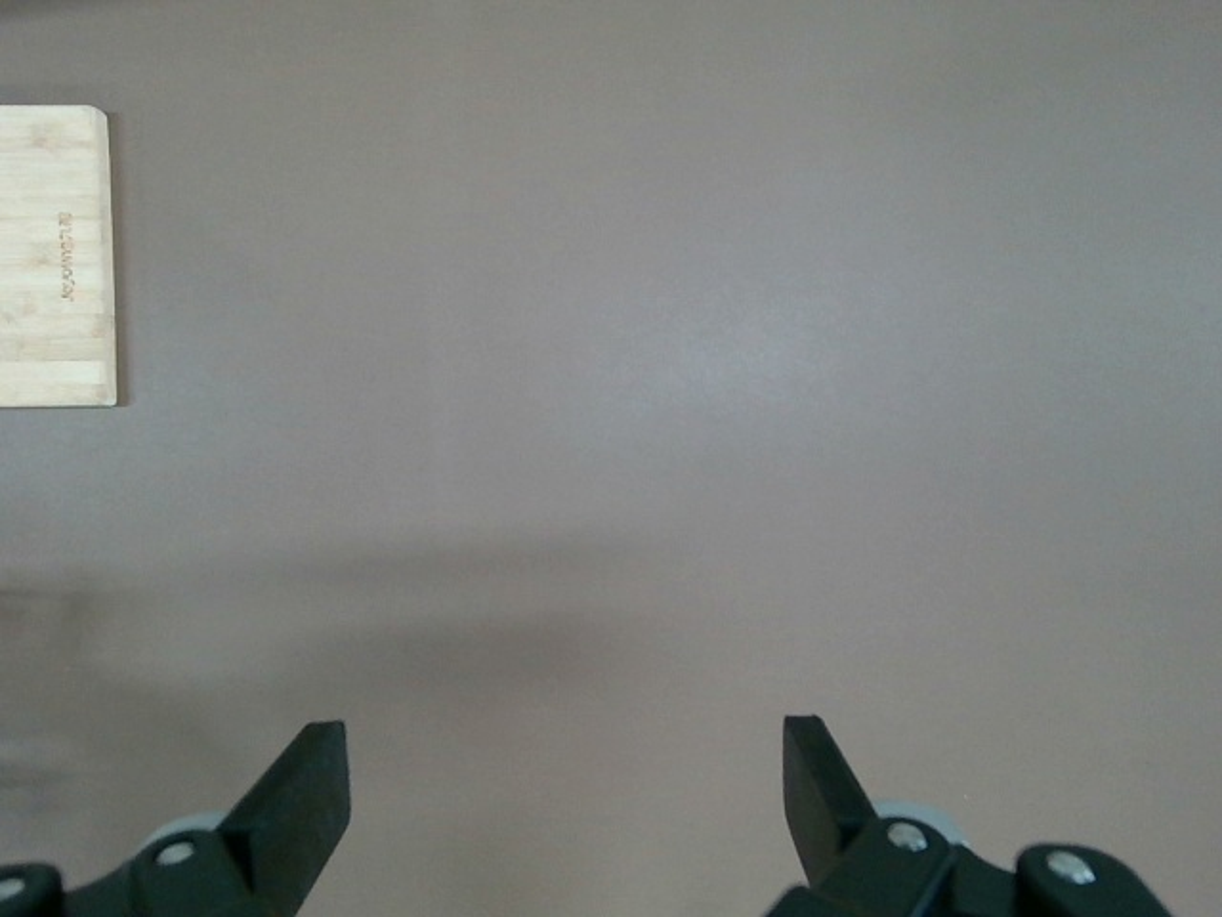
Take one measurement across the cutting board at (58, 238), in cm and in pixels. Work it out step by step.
Actual size: about 23.9 cm
Edge pixels: (58, 107), (58, 405)
Apparent size = 405 - 107 = 298 px
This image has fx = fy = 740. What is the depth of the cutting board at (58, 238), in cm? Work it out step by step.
Depth = focal length * actual size / apparent size = 740 * 23.9 / 298 = 59.3 cm
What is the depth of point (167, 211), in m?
0.605
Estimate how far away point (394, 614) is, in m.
0.617
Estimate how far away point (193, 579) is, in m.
0.618
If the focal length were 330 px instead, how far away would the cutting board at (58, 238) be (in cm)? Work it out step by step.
Depth = focal length * actual size / apparent size = 330 * 23.9 / 298 = 26.5 cm
